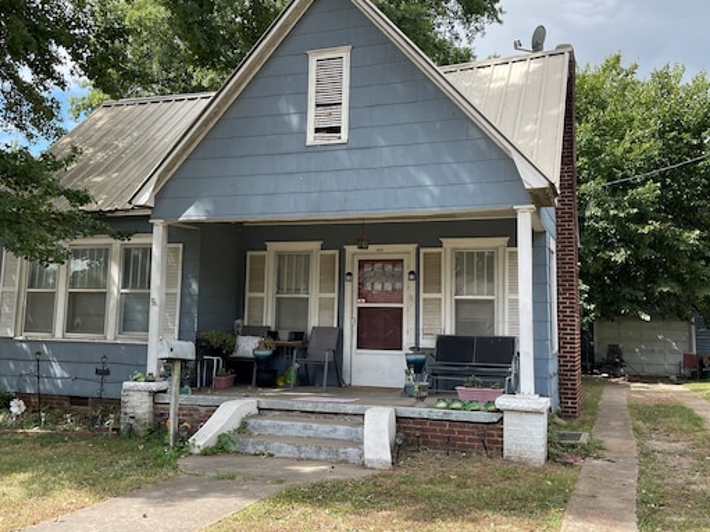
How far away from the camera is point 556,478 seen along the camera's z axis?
6.16 m

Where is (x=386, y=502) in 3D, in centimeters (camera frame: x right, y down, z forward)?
(27, 197, 532)

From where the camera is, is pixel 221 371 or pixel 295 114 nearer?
pixel 295 114

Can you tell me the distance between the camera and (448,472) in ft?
20.7

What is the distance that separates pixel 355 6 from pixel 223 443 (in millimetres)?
5573

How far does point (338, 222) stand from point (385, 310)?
1.63 meters

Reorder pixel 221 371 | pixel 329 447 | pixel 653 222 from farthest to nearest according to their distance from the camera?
pixel 653 222
pixel 221 371
pixel 329 447

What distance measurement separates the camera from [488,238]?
939cm

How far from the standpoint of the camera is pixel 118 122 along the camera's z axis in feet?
39.8

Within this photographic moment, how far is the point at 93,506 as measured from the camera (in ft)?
17.2

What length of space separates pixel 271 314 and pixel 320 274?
106 cm

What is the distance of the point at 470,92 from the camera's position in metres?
10.1

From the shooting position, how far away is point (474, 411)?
7.05 meters

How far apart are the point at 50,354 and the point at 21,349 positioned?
23.0 inches

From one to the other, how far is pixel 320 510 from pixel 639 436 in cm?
567

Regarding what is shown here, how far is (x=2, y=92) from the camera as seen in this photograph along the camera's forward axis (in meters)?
10.00

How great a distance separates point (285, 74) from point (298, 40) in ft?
1.53

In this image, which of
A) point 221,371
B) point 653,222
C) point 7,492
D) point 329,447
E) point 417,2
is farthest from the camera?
point 417,2

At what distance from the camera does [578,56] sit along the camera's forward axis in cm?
2283

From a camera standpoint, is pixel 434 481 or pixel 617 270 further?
pixel 617 270

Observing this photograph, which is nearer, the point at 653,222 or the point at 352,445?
the point at 352,445

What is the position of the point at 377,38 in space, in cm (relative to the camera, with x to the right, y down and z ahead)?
(28, -288, 787)

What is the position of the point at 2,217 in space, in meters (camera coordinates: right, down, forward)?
(-4.18, -0.58, 7.54)
